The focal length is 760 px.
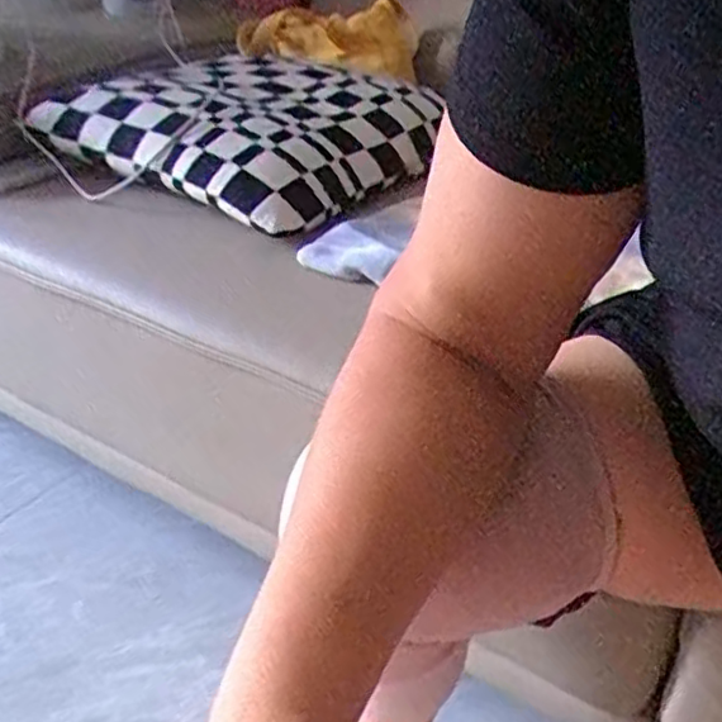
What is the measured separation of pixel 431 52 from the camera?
1092 millimetres

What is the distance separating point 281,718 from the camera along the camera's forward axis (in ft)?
0.748

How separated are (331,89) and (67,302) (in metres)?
0.411

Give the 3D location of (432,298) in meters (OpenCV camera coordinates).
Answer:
(0.031, -0.027, 0.325)

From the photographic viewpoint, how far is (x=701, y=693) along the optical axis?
521 millimetres

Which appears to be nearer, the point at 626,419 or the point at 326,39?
the point at 626,419

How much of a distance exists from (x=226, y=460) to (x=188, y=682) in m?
0.249

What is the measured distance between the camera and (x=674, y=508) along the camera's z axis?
0.421 metres

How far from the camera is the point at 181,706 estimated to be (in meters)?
0.793

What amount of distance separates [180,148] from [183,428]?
11.51 inches

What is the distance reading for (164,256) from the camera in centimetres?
79.5

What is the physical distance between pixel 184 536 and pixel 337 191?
478mm

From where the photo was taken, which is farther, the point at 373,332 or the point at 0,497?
the point at 0,497

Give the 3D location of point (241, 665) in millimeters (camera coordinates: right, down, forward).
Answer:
(-39, 99, 249)

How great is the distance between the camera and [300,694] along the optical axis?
0.234m

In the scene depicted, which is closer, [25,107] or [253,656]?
[253,656]

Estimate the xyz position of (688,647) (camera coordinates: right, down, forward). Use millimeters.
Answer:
(219, 192, 506)

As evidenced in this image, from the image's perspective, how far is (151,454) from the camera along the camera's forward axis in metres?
0.774

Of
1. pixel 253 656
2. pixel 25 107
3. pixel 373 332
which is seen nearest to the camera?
pixel 253 656

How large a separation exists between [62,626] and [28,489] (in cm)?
26.4

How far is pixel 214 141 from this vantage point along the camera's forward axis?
0.783m

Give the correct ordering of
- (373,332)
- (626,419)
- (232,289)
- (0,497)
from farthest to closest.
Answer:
(0,497) → (232,289) → (626,419) → (373,332)

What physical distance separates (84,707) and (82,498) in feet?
1.034
